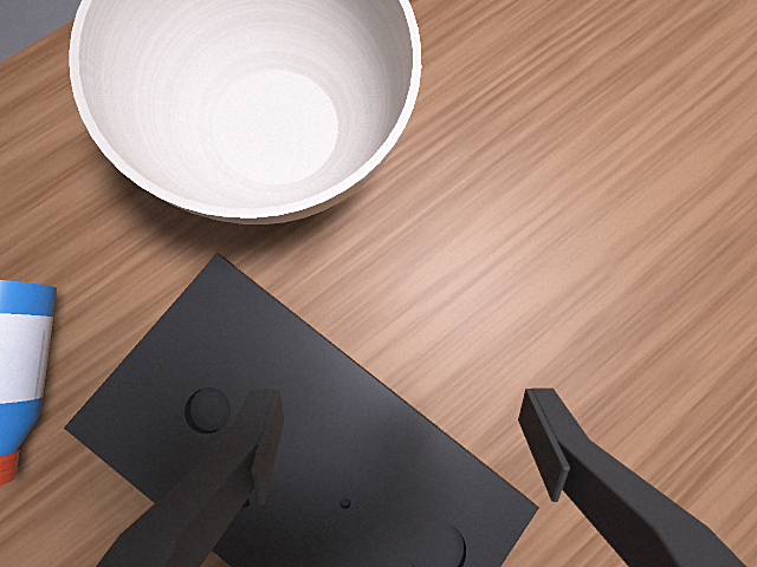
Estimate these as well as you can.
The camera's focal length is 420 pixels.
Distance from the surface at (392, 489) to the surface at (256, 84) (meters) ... 0.235
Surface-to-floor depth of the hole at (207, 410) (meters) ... 0.008
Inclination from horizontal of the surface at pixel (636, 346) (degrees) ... 0
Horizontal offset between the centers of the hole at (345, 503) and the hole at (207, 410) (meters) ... 0.082
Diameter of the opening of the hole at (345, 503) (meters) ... 0.005
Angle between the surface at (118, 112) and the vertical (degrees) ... 19
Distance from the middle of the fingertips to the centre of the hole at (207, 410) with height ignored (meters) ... 0.088
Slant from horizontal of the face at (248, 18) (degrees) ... 53
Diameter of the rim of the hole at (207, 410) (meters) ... 0.022
